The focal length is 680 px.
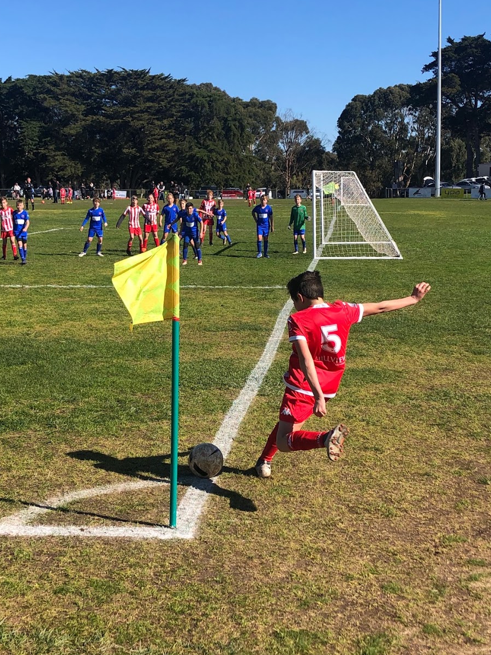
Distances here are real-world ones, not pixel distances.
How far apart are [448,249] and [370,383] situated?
647 inches

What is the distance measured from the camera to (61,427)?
22.1 feet

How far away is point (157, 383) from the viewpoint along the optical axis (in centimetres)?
826

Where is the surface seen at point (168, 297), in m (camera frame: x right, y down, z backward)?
(-0.52, -0.20, -4.64)

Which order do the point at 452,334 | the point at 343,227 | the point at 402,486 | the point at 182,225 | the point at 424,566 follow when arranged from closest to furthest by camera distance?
the point at 424,566 → the point at 402,486 → the point at 452,334 → the point at 182,225 → the point at 343,227

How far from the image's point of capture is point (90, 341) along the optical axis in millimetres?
10458

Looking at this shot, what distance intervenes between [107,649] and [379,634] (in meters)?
1.45

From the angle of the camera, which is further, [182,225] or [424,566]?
[182,225]

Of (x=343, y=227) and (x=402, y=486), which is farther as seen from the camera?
(x=343, y=227)

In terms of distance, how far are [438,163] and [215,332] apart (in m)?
67.3

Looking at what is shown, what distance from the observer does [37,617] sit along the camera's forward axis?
3.77 m

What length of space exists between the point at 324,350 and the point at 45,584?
248cm

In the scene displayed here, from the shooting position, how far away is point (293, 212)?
2311 centimetres

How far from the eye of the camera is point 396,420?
697 centimetres

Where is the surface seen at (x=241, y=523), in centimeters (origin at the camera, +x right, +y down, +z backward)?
(-3, 141, -487)

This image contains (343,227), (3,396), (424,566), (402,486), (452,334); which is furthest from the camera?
(343,227)

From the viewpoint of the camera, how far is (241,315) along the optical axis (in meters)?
12.7

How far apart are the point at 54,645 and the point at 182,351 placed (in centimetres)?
650

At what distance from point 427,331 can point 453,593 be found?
24.2 ft

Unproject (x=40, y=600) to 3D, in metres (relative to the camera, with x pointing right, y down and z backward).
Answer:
(-1.20, 1.59, -3.92)

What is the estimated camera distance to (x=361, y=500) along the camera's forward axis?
5197 millimetres

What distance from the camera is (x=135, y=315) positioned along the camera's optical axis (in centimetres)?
458

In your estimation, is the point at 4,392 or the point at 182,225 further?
the point at 182,225
